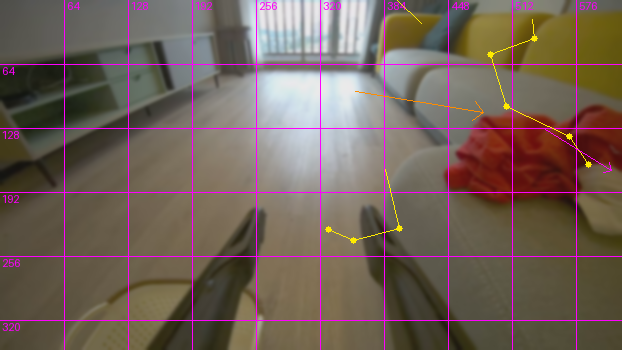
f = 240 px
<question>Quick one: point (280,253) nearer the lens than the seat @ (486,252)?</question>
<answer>no</answer>
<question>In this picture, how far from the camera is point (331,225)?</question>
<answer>Close to 790 mm.</answer>
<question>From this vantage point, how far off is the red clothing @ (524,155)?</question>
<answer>Somewhere near 279 mm.</answer>
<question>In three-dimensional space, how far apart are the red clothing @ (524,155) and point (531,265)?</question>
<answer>Somewhere around 126 mm.</answer>
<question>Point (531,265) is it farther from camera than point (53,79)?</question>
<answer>no</answer>
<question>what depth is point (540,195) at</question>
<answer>299 mm from the camera.</answer>
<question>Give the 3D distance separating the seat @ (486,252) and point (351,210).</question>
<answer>592 mm or so.</answer>
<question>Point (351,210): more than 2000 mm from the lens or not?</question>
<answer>no</answer>
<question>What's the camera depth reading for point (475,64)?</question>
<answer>1463 mm.</answer>
